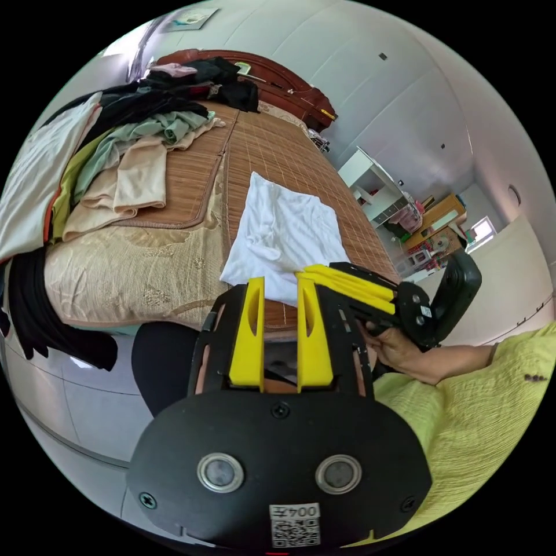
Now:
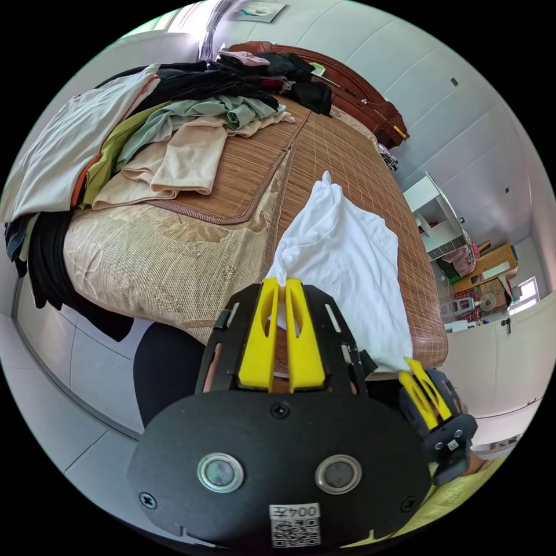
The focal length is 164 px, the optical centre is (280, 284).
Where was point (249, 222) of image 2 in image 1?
[204, 222]
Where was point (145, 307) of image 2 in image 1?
[136, 309]
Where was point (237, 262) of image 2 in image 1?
[203, 254]
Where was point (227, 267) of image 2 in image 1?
[197, 258]
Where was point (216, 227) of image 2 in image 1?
[179, 231]
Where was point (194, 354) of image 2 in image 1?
[187, 338]
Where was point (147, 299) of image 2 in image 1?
[137, 300]
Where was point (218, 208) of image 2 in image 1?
[175, 216]
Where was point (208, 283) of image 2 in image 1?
[185, 273]
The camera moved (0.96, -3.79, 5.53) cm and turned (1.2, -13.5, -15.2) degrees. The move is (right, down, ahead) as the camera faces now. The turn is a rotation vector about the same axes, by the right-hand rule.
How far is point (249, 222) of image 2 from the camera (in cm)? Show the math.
Match in image 1: (204, 222)
Lens distortion: too large to triangulate
Estimated depth ≈ 27.2 cm
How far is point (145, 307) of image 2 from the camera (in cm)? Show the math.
Match in image 1: (136, 309)
Lens distortion: too large to triangulate
Estimated depth ≈ 16.2 cm
